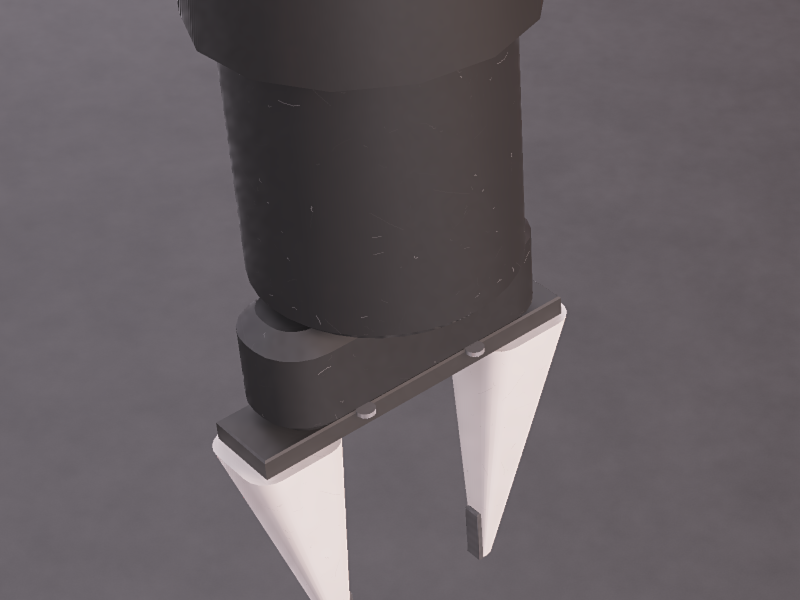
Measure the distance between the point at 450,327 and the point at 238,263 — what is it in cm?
92.1

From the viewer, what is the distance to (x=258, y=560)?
3.597 feet

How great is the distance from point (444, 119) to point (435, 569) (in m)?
0.709

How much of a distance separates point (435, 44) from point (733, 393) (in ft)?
2.895

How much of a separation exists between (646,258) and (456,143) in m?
0.987

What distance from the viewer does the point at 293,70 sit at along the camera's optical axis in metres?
0.390

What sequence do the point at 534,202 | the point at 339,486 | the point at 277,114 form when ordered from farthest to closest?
the point at 534,202
the point at 339,486
the point at 277,114

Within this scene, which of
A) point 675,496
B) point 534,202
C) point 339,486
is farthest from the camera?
point 534,202

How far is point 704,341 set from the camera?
129.1 centimetres

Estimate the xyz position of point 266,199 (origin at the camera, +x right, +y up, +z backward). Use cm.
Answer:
(-2.9, 2.2, -42.5)

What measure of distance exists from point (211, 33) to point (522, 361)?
0.138 m

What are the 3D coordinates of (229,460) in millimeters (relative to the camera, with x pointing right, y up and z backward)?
(-40, -38, -463)

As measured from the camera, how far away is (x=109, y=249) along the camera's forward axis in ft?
4.580

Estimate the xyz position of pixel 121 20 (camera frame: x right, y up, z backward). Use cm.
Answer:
(-24.8, 24.9, -174.7)

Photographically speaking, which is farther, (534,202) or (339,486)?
(534,202)

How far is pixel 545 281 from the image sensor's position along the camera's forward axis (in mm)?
1357

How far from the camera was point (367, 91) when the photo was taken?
0.397 meters

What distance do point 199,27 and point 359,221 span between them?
53 millimetres

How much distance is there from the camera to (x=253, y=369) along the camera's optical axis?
0.450 metres

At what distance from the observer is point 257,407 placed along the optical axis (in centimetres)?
45.8

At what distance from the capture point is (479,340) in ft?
1.587

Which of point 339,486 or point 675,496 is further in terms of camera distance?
point 675,496

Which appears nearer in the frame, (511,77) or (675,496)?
(511,77)
